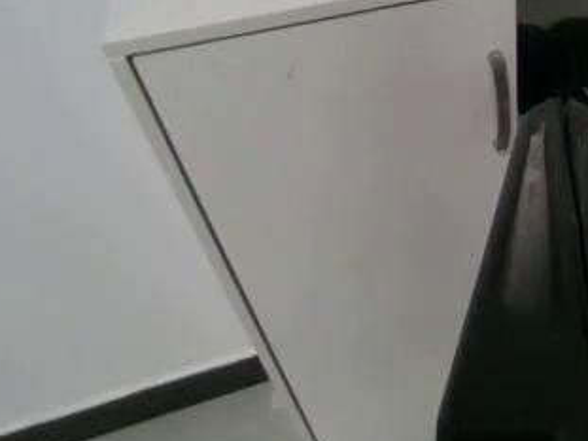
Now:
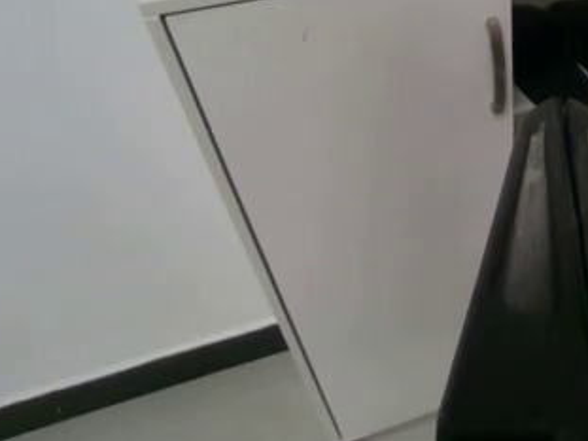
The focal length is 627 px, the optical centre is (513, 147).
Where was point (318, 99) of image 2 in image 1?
[305, 140]
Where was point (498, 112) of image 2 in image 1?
[501, 149]
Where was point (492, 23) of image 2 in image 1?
[495, 56]
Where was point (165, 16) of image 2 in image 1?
[132, 56]
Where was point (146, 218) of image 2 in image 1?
[130, 247]
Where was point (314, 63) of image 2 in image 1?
[300, 102]
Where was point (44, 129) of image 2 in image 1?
[18, 158]
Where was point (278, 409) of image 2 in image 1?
out of view
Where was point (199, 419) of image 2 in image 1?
out of view
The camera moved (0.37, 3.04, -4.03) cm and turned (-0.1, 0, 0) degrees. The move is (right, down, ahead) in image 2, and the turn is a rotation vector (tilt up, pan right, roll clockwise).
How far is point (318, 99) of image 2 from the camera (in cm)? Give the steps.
In image 1: (305, 140)
Lens distortion: small
Without the rotation = (305, 140) rotated by (0.1, 0, 0) degrees = (305, 139)
Parallax in y = 139 - 99 = 40 px
Pixels from centre = 139 - 147 = -8 px
Depth = (focal length · move down - pixels from centre · move ahead) / parallax = (627 · 3.04 - (-8) · (-4.03)) / 40 = (1906.08 - 32.24) / 40 = 1873.84 / 40 = 46.8 cm
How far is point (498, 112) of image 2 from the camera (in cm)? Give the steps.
In image 1: (501, 149)
Lens distortion: small
Without the rotation = (501, 149) rotated by (0.1, 0, 0) degrees = (501, 148)
Parallax in y = 148 - 112 = 36 px
Pixels from centre = 148 - 147 = 1 px
Depth = (focal length · move down - pixels from centre · move ahead) / parallax = (627 · 3.04 - 1 · (-4.03)) / 36 = (1906.08 - (-4.03)) / 36 = 1910.11 / 36 = 53.1 cm
